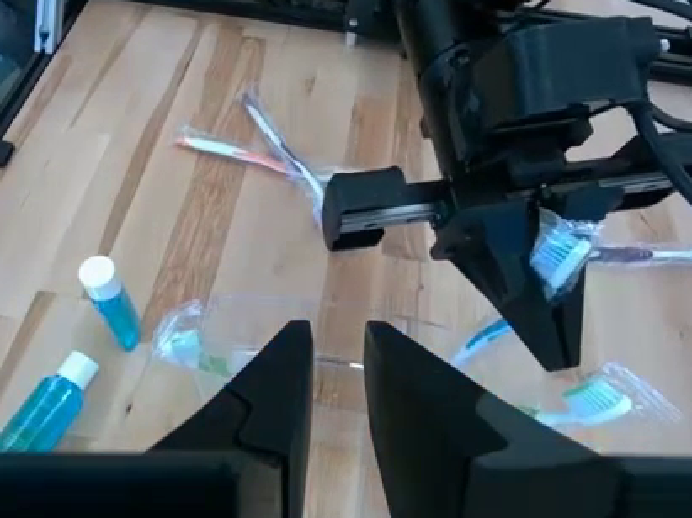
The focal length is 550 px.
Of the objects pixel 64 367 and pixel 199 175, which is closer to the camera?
pixel 64 367

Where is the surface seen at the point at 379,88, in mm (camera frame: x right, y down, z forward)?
(34, -178, 574)

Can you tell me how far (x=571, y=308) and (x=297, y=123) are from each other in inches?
13.83

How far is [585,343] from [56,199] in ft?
1.481

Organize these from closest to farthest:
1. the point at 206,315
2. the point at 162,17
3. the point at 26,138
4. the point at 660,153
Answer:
the point at 660,153
the point at 206,315
the point at 26,138
the point at 162,17

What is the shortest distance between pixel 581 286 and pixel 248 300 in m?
0.250

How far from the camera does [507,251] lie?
0.254 meters

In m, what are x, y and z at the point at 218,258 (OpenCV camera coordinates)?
(-0.106, -0.001, 0.442)

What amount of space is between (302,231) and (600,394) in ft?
0.932

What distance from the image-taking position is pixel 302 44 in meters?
0.595

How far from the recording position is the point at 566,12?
2.172 ft

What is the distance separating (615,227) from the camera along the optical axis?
518 mm

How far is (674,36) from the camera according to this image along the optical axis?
25.78 inches

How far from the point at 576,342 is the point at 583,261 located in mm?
36

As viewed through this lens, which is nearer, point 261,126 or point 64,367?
point 64,367

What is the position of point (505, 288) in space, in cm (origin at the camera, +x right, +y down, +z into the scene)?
(7.2, 1.3, 25.7)

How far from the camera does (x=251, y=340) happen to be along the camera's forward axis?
410 millimetres

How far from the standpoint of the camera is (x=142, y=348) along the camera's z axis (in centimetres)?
39.3

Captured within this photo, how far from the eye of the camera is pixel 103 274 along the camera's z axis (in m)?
0.323

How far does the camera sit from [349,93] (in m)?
0.563

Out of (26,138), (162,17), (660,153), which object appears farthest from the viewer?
(162,17)

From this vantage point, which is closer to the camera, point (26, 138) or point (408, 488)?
point (408, 488)

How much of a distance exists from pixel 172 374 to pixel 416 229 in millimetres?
237
